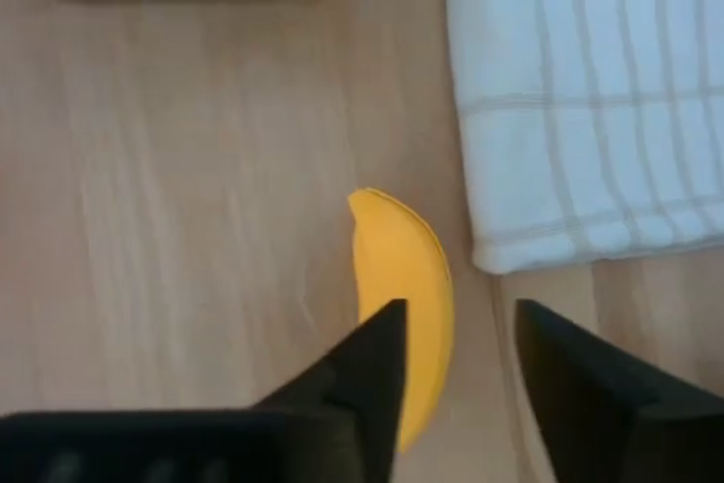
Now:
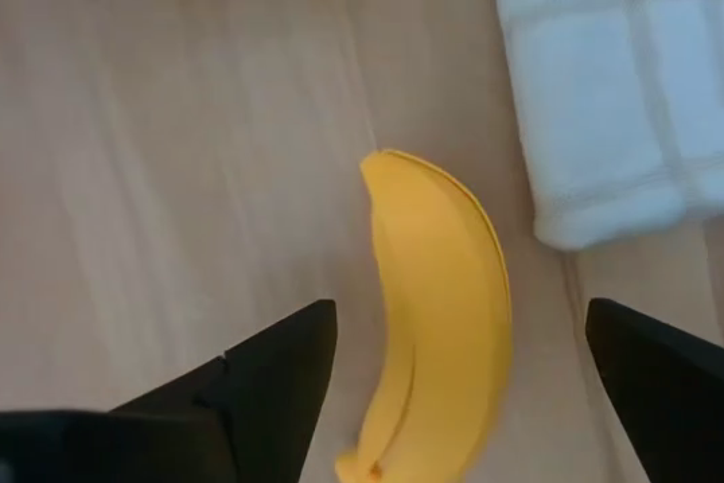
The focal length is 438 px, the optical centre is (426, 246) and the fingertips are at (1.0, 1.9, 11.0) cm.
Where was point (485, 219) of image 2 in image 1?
[439, 248]
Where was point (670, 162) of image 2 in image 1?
[567, 217]
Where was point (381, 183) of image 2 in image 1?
[365, 215]
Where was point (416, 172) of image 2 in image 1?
[392, 209]
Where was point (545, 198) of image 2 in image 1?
[482, 236]
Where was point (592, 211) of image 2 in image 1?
[514, 248]
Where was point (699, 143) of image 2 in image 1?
[587, 205]
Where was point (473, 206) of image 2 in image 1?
[431, 238]
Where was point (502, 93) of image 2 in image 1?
[453, 154]
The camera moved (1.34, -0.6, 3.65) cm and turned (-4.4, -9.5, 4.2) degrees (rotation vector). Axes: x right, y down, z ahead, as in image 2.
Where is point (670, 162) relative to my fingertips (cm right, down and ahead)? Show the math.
Same point in image 1: (567, 217)
Lens distortion: small
Corrected for the turn = (567, 217) rotated by (4.4, 9.5, -4.2) degrees = (650, 166)
Shift in x = 650 - 670 = -20 px
Pixels from centre = 650 - 426 = 224 px
Depth = (focal length * move right - pixels from centre * move ahead) / shift = (438 * 1.34 - 224 * 3.65) / (-20) = (586.92 - 817.6) / (-20) = -230.68 / (-20) = 11.5 cm
Right of the camera: about 6.5 cm
Down from the camera: about -2.3 cm
Offset = (right, down, depth) - fingertips = (6.5, -2.3, 11.5) - (1.0, 1.9, 11.0) = (5.5, -4.2, 0.5) cm
Between the fingers? no
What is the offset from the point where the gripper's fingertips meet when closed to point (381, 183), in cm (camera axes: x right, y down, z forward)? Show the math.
Same point in image 1: (365, 215)
Lens distortion: small
Corrected for the turn = (365, 215) rotated by (4.4, 9.5, -4.2) degrees = (434, 183)
Shift in x = 434 - 381 = 53 px
Pixels from centre = 434 - 426 = 8 px
Depth = (focal length * move right - pixels from centre * move ahead) / shift = (438 * 1.34 - 8 * 3.65) / 53 = (586.92 - 29.2) / 53 = 557.72 / 53 = 10.5 cm
Right of the camera = (x - centre x) * depth / focal length = (381 - 426) * 10.5 / 438 = -1.1 cm
Down from the camera = (y - centre y) * depth / focal length = (183 - 246) * 10.5 / 438 = -1.5 cm
Offset = (right, down, depth) - fingertips = (-1.1, -1.5, 10.5) - (1.0, 1.9, 11.0) = (-2.1, -3.4, -0.5) cm
Between the fingers? no
